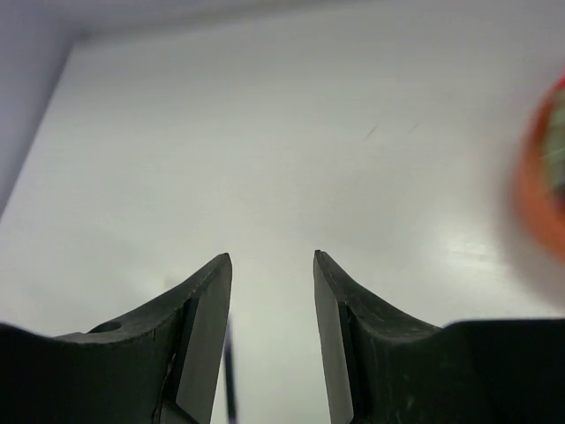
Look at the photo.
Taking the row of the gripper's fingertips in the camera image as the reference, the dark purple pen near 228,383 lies below it.
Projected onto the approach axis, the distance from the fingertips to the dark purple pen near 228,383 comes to 1.3 cm.
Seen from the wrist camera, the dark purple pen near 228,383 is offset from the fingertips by 5.1 cm to the left.
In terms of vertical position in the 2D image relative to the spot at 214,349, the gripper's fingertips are further up.
